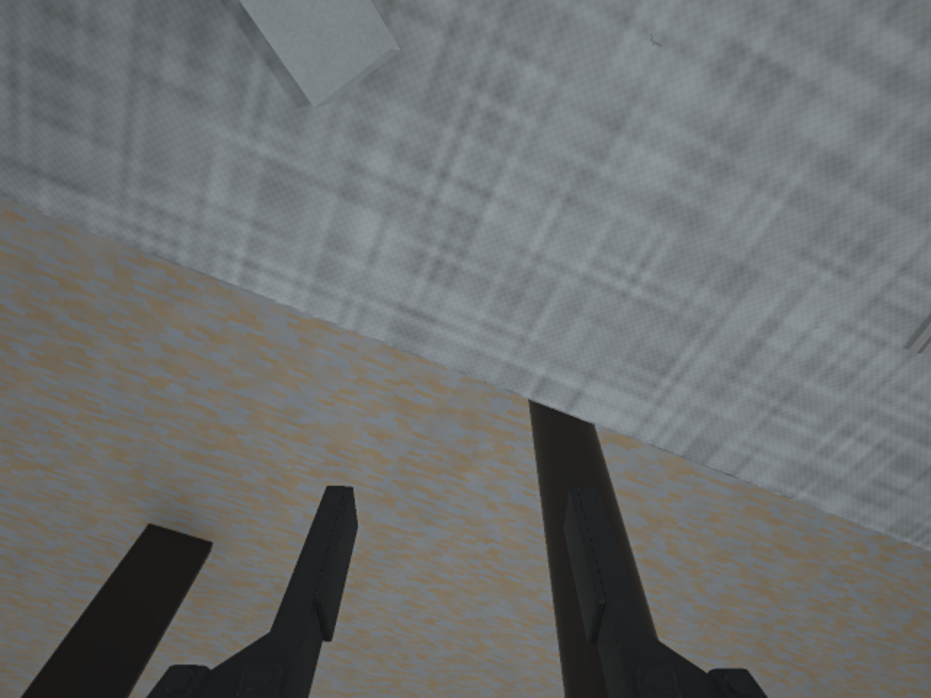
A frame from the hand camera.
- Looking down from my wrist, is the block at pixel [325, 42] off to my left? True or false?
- true
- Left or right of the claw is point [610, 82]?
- Relative to the gripper, point [610, 82] is on the right.
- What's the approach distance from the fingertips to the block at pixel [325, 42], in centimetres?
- Projected onto the approach axis, the distance from the fingertips to the block at pixel [325, 42] comes to 2.8cm.
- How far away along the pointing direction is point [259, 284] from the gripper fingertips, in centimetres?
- The along-axis distance from the fingertips to point [259, 284] works out to 4.4cm.
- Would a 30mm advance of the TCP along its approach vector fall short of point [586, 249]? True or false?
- true
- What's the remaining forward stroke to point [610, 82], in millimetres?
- The gripper's remaining advance to be level with point [610, 82] is 40mm.
